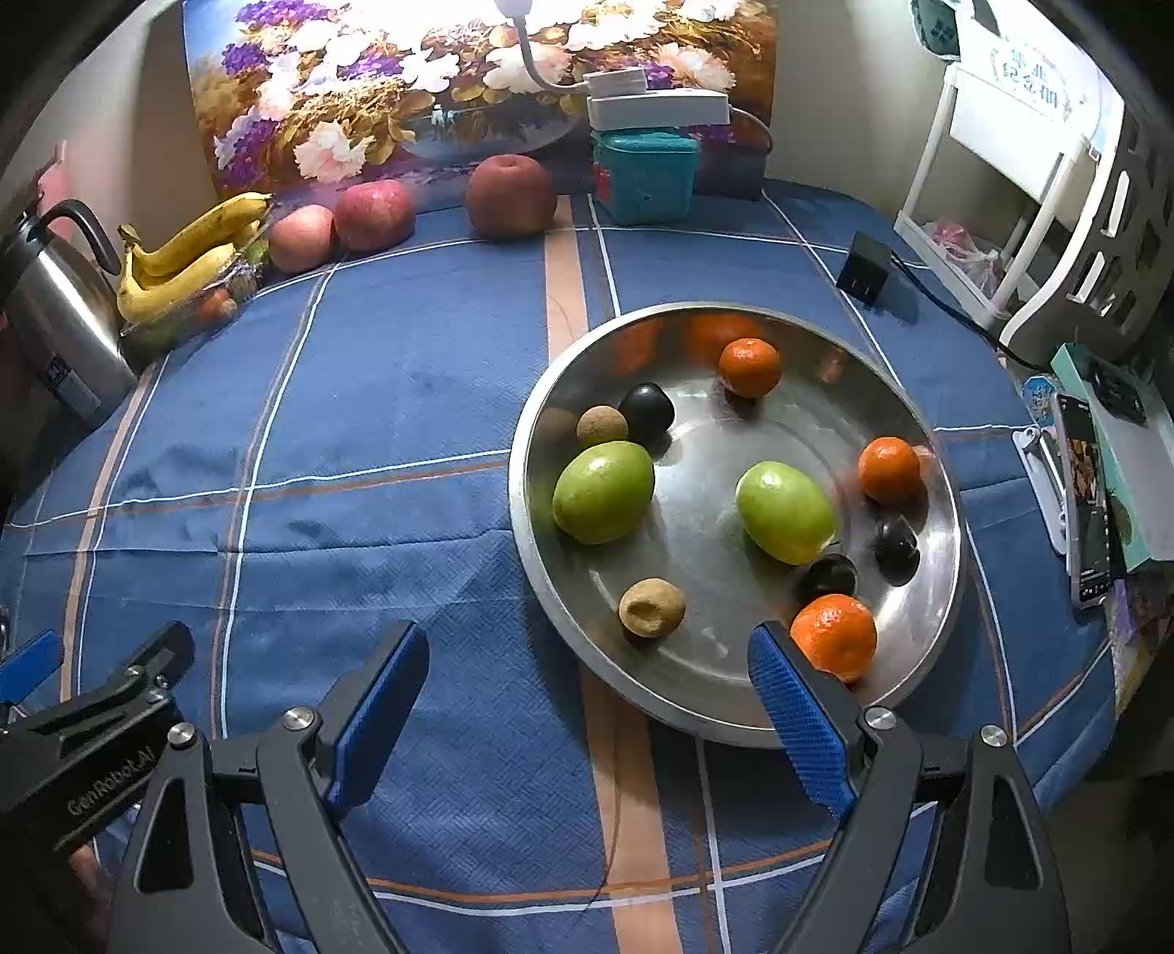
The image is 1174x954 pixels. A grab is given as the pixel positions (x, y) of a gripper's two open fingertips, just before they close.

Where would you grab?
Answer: [[603, 585], [697, 639]]

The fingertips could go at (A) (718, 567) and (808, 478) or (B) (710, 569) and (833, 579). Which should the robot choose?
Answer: A

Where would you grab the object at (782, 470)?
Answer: [[697, 520], [842, 527]]

